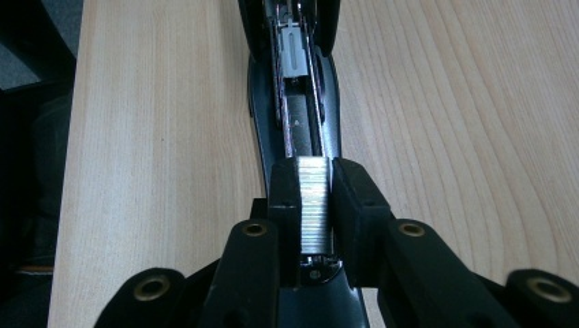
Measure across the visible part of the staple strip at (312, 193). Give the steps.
True span ≈ 3.2 cm
Edges: (312, 156), (312, 254)
Span in the image = 254 − 156 = 98 px
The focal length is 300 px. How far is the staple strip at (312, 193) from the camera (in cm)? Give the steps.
Distance = focal length × true span / span in the image = 300 × 3.2 / 98 = 9.8 cm
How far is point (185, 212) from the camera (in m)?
0.163
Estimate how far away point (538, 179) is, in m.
0.164
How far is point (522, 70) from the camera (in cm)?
18.7
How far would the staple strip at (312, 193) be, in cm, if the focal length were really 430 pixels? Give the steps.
Distance = focal length × true span / span in the image = 430 × 3.2 / 98 = 14.0 cm
